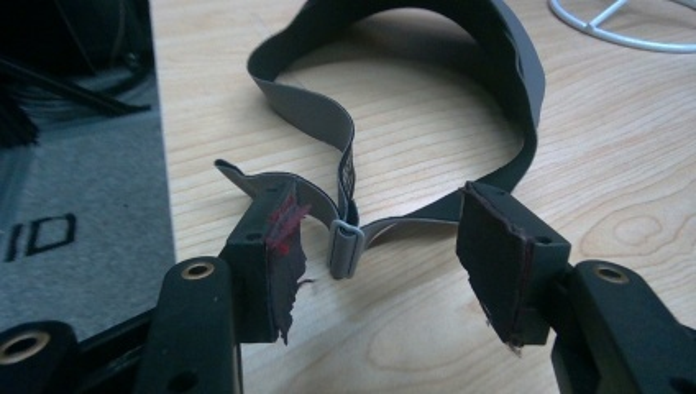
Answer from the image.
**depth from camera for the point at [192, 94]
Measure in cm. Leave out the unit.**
22.1

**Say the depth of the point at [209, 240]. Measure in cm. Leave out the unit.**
14.9

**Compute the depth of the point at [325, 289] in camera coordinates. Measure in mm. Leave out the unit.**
135

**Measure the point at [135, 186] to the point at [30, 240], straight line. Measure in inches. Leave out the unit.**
10.6

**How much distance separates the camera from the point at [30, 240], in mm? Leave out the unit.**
891

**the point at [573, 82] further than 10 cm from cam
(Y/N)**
Y

